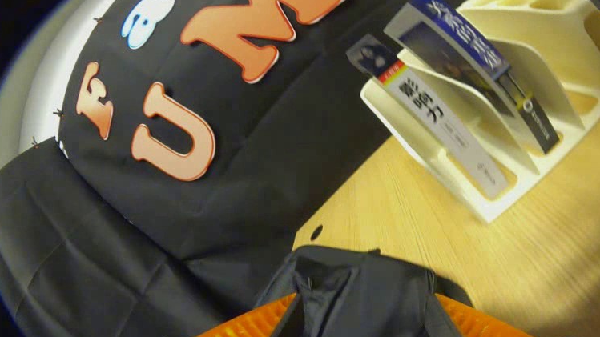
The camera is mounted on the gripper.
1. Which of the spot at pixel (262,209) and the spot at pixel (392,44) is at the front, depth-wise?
The spot at pixel (392,44)
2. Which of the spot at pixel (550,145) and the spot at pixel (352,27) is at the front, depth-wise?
The spot at pixel (550,145)
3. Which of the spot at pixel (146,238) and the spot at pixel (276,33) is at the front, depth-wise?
The spot at pixel (276,33)
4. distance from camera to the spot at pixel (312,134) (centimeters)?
About 69.4 cm
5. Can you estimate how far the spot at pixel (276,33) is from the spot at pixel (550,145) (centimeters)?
About 60.9 cm
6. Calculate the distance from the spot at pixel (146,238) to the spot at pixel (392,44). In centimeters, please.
About 113.7 cm
